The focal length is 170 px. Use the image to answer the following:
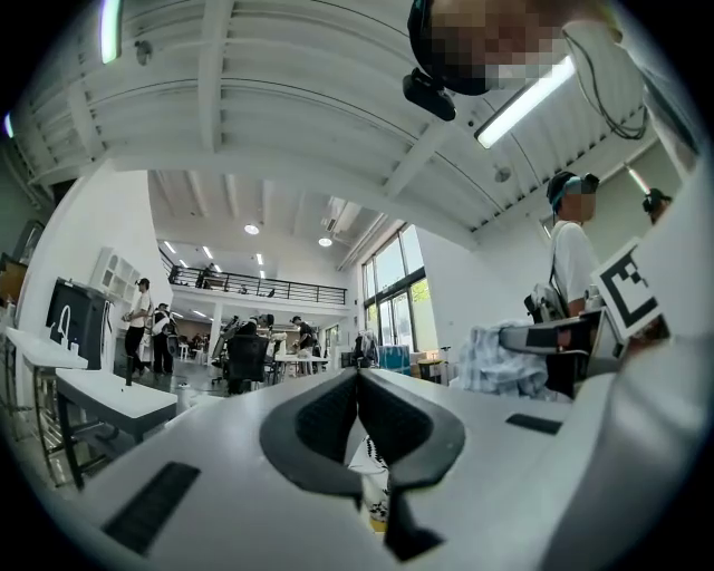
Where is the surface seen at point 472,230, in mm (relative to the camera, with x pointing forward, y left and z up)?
(2667, -2156, 1007)

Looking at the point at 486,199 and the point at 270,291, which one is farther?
the point at 270,291

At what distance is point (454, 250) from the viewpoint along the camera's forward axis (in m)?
3.111

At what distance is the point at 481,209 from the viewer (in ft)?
7.063

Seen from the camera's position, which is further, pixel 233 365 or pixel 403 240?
pixel 403 240

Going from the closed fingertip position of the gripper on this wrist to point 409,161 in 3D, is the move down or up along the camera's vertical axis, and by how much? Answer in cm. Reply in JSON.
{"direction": "up", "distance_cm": 133.3}

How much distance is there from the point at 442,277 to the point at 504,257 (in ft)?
4.381

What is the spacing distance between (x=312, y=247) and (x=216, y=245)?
163.67 inches

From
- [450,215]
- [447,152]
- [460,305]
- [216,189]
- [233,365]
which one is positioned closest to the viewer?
[447,152]

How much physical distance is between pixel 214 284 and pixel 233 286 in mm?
925

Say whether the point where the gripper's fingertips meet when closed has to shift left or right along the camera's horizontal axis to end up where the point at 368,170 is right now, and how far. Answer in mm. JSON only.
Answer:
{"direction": "right", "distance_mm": 138}

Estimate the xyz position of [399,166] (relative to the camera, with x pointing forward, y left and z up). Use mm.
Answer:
(1593, -485, 1297)

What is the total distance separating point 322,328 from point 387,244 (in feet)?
16.118

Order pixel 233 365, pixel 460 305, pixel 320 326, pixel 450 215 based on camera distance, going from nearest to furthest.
pixel 233 365
pixel 450 215
pixel 460 305
pixel 320 326

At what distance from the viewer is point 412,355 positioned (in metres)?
3.515

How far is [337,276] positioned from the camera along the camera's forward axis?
304.37 inches

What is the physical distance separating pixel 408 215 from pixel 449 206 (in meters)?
0.748

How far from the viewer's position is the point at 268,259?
21.901ft

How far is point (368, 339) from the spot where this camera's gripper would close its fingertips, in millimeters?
5994

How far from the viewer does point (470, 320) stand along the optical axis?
267.8 centimetres

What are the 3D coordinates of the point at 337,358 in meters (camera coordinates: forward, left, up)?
(7.026, 0.804, -3.263)

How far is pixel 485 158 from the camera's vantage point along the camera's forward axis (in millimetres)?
1390

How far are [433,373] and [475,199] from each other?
3091mm

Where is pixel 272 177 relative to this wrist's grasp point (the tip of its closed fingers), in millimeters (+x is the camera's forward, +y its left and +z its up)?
(1290, 827, 1111)

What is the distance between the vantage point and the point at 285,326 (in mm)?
7020

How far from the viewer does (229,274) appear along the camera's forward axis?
232.80 inches

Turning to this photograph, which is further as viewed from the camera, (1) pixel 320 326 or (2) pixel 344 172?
(1) pixel 320 326
